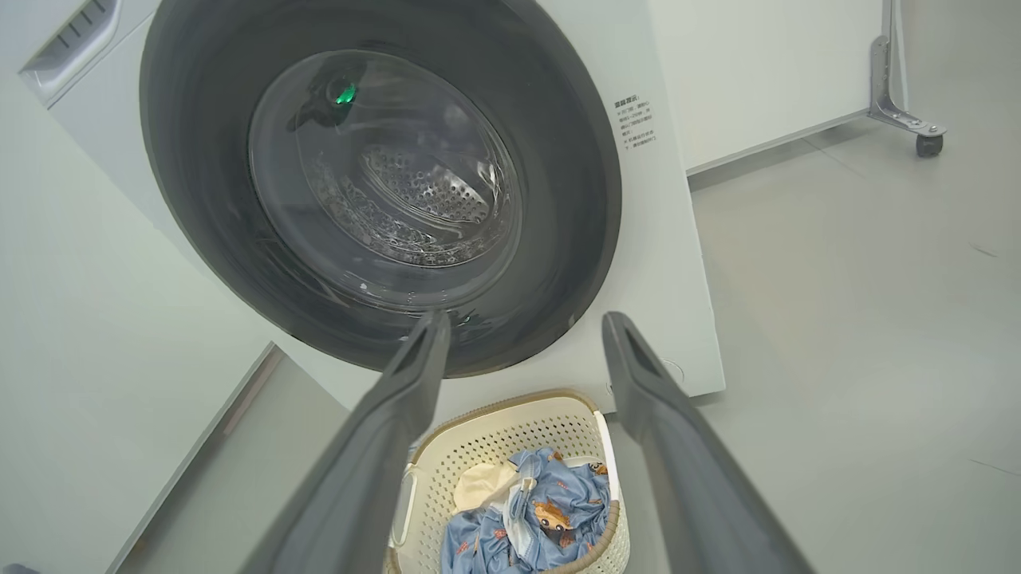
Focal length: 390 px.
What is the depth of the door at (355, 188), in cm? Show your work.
Real span ~ 45.4 cm
Edges: (159, 188), (620, 188)
Apparent span = 620 - 159 = 461 px
Distance = focal length * real span / apparent span = 390 * 45.4 / 461 = 38.4 cm
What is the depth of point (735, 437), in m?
0.52
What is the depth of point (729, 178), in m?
1.01
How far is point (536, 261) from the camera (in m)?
0.42
